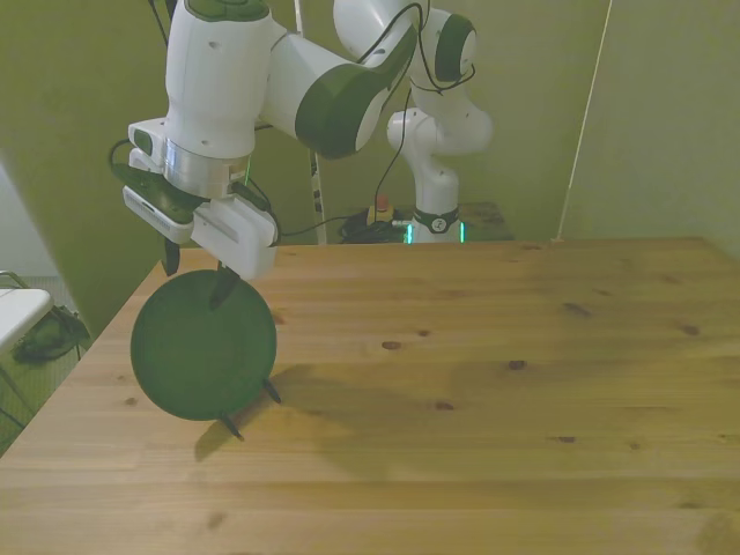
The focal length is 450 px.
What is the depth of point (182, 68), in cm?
37.8
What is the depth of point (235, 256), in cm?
48.7
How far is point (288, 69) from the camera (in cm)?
43.7
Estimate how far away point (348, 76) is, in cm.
43.2
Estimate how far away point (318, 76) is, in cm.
43.4
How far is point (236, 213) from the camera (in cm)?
45.9
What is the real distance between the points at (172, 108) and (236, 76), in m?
0.072
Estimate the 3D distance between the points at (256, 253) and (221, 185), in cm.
7.6
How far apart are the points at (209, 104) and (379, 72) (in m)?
0.181
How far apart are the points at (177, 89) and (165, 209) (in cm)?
16.7
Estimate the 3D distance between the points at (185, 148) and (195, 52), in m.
0.089
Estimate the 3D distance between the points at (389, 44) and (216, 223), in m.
0.284
